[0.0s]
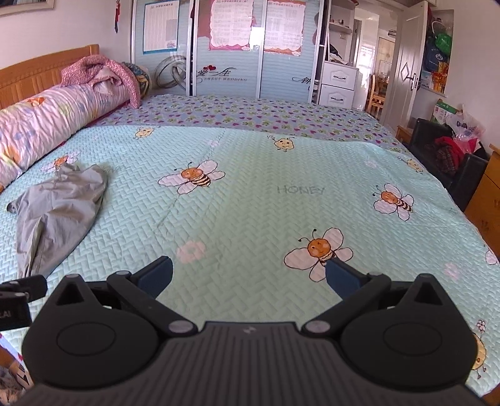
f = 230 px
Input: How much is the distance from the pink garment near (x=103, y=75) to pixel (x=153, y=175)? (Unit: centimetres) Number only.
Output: 91.2
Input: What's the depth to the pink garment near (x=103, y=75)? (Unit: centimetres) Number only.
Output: 96.5
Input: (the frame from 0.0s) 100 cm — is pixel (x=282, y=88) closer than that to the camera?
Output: nope
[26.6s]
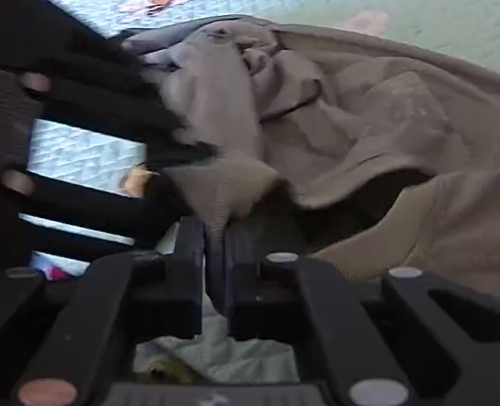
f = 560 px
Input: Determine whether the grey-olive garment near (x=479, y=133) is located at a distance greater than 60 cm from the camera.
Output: nope
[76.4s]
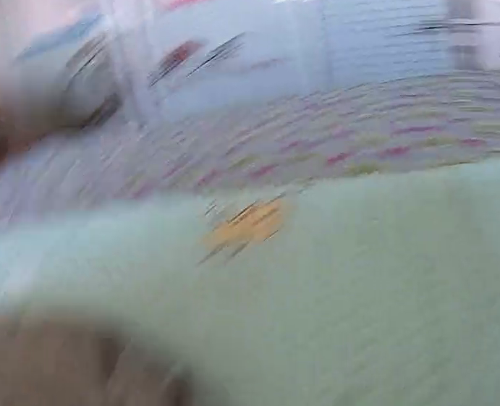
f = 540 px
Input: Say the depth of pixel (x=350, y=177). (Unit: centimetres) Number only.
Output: 54.5
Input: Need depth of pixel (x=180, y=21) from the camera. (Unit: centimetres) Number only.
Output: 210.6
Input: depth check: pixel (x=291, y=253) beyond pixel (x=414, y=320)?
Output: yep
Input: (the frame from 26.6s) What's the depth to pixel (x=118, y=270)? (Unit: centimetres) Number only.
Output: 8.5
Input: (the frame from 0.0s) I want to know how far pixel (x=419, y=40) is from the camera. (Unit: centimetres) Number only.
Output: 152.6
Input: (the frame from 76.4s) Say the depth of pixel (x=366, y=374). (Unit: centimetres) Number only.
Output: 24.8
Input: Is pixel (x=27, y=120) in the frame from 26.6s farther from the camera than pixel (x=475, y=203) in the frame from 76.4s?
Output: nope
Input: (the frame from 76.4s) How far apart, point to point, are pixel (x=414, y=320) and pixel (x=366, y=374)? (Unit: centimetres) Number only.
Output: 5.2
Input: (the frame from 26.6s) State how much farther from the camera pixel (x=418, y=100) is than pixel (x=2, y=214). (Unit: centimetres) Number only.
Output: 13.7
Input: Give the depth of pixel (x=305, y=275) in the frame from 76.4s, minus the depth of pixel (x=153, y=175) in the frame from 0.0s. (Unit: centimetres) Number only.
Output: -25.1
